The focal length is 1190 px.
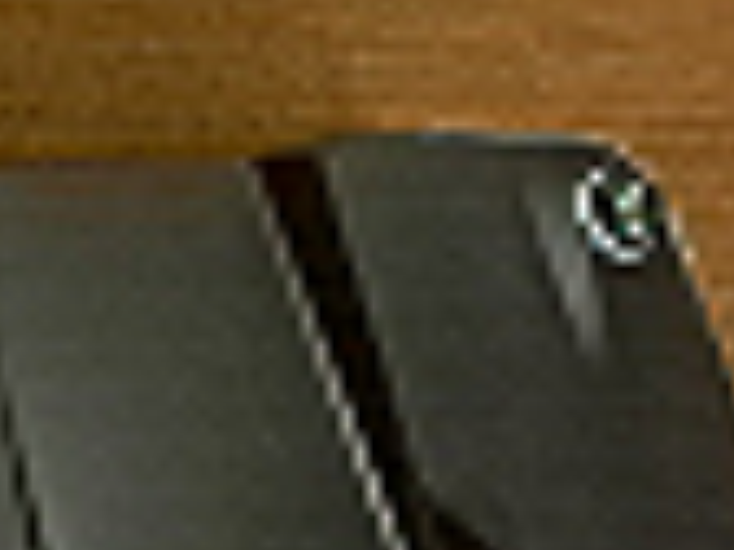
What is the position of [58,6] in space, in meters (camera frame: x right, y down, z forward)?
(-0.199, -0.174, 0.762)

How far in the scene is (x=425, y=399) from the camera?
1.904ft

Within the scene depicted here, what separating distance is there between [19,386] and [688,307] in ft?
1.25

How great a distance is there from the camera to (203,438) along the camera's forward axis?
0.55m

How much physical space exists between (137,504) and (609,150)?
0.35 meters

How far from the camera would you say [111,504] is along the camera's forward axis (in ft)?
1.67

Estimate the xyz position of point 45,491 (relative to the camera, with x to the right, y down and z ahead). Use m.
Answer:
(-0.138, 0.093, 0.495)

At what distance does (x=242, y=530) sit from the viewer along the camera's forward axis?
534 millimetres

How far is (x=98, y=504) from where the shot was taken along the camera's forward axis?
0.51 m

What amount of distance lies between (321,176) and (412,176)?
52mm

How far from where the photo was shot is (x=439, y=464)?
568 millimetres

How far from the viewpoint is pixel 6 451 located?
460 mm

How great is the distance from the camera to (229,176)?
0.63 m

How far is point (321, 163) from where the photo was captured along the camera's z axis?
2.005ft

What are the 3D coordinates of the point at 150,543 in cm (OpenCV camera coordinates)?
(-9.4, 11.8, 50.9)

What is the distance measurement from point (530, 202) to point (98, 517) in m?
0.30

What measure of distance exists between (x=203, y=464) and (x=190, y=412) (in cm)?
2.6

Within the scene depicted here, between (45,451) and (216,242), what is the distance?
0.15m
